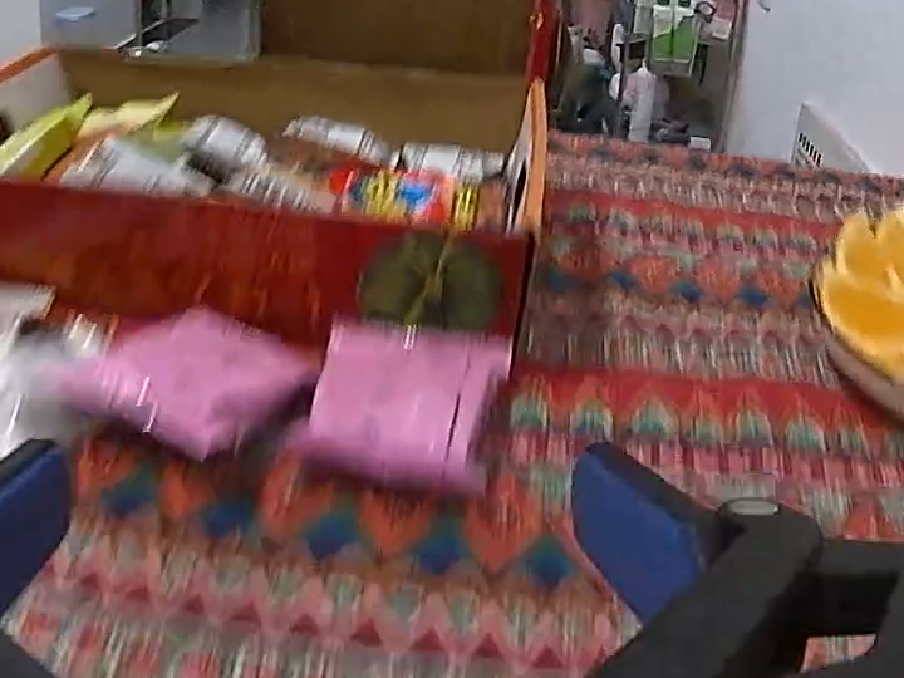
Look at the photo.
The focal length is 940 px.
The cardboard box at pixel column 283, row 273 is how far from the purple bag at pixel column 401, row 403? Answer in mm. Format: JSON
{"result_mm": 78}
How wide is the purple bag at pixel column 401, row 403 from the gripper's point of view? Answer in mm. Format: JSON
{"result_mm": 62}
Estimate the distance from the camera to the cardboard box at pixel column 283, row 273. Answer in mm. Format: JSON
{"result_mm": 376}
